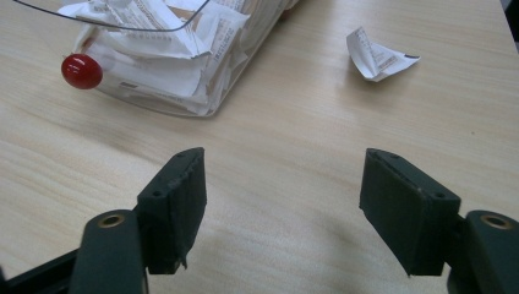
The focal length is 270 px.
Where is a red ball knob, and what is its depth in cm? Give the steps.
Position in the image: (81, 70)
Endpoints: (82, 54), (82, 88)
Apparent size = 88 − 54 = 34 px
True size ≈ 1.6 cm
Depth = focal length × true size ÷ apparent size = 270 × 1.6 ÷ 34 = 12.7 cm
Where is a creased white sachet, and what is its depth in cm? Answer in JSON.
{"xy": [392, 64], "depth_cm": 18.0}
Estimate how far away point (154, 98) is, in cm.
14.6
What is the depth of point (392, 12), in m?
0.240
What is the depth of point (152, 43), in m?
0.122
